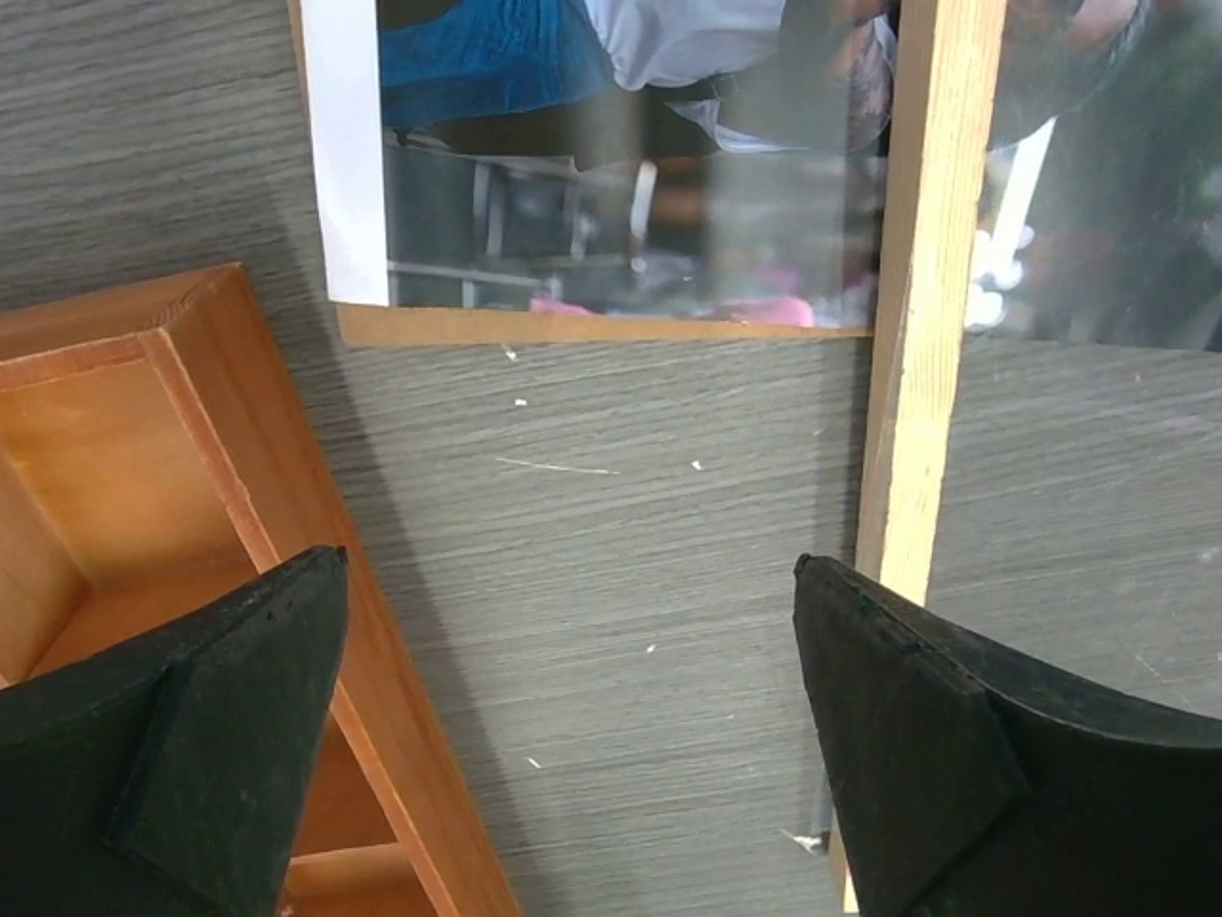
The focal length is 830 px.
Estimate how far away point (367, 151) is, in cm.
19.5
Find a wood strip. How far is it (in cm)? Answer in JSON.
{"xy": [949, 39], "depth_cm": 17.1}
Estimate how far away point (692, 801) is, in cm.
32.3
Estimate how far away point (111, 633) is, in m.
0.237
